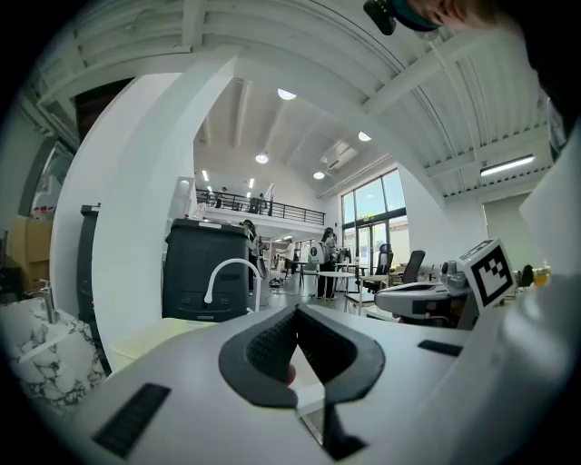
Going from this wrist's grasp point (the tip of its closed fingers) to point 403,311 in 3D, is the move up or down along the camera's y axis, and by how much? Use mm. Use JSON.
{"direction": "down", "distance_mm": 47}

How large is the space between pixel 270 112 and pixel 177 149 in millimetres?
4869

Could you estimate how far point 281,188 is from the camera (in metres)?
6.050

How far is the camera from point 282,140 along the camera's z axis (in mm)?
4630

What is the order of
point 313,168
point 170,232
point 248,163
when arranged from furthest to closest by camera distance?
point 313,168 → point 248,163 → point 170,232

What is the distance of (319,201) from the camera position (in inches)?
266.86

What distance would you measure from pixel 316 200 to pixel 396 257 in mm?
4386

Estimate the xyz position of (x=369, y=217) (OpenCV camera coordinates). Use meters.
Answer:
(3.088, -0.738, 5.096)

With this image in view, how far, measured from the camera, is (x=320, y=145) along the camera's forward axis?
4.725 metres

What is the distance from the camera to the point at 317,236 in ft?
22.154

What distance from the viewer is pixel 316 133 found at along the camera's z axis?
420.8 cm

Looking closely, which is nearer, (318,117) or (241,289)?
(241,289)

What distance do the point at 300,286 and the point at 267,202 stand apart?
3960 millimetres

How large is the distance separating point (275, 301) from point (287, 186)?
509.6cm

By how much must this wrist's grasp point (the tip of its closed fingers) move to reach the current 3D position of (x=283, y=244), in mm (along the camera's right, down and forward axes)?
(-409, 358, 6051)

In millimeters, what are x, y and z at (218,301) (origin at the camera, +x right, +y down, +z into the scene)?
(-446, 394, 720)

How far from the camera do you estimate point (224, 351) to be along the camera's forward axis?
4.7cm

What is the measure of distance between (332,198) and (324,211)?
2.525 ft

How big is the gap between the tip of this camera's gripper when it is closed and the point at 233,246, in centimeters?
80.9

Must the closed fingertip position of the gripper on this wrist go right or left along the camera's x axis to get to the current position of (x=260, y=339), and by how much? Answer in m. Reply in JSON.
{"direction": "left", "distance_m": 0.025}

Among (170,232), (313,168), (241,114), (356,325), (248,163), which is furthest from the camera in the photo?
(313,168)

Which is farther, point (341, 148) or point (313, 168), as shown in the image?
point (313, 168)

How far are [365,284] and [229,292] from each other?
226.5 centimetres

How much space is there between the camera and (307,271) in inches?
141.45

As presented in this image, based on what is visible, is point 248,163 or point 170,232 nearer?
point 170,232

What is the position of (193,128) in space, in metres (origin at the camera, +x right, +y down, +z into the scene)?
(-0.555, -0.604, 0.552)

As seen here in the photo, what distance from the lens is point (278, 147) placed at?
16.403 ft
